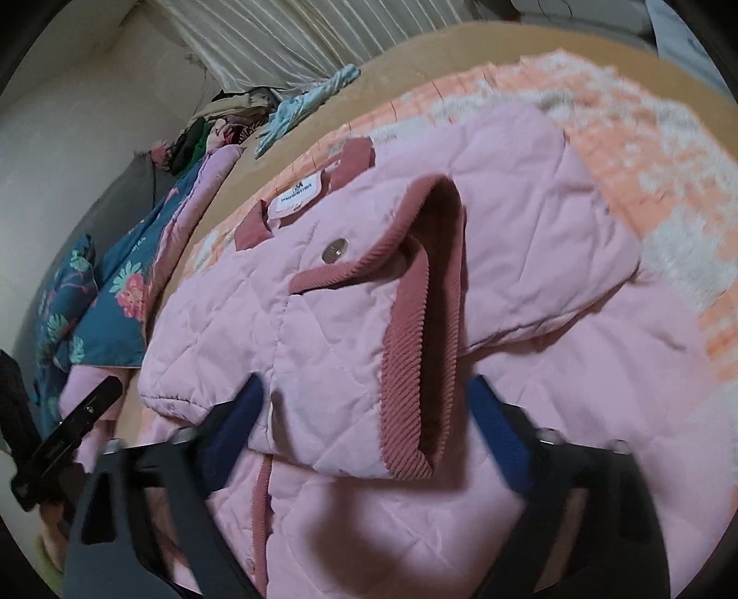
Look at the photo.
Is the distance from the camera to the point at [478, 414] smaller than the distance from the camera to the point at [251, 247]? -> yes
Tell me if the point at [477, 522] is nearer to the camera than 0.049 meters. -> no
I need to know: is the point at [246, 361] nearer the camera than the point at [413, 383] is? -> no
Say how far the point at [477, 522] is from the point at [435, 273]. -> ~0.119 meters
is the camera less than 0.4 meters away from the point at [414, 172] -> yes
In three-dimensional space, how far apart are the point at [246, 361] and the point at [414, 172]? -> Somewhere around 0.176 meters.
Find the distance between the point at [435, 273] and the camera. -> Approximately 0.133 meters.
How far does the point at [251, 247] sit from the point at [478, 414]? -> approx 0.338 meters
